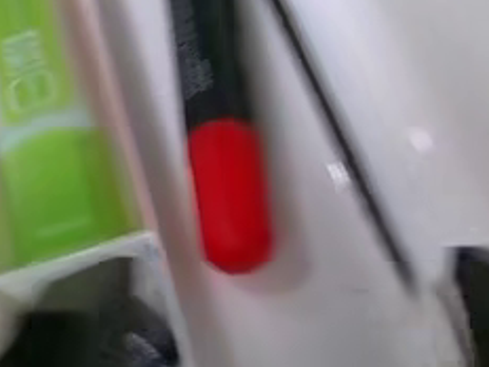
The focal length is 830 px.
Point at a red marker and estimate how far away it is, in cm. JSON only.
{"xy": [222, 144], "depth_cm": 17.1}
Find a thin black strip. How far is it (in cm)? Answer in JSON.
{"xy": [399, 260], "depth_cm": 16.5}
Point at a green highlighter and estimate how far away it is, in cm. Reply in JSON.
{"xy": [68, 201], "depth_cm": 16.8}
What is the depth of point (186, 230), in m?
0.177
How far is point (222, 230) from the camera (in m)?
0.164
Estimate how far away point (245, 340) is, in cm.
16.1
